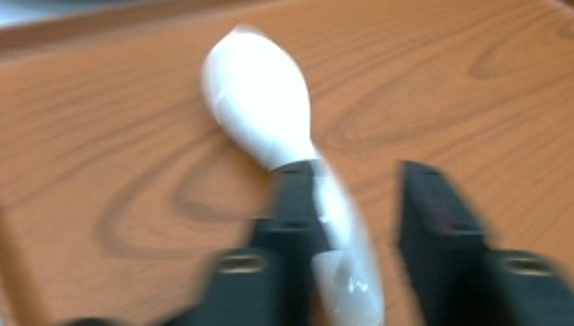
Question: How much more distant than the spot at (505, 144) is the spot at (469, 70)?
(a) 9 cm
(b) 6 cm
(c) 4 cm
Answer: (c) 4 cm

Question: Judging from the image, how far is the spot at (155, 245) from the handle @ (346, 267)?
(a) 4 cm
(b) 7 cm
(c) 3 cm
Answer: (b) 7 cm

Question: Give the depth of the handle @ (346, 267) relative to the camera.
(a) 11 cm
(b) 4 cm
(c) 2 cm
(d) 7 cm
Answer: (a) 11 cm

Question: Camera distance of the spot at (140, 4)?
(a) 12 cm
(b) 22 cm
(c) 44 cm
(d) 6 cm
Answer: (b) 22 cm

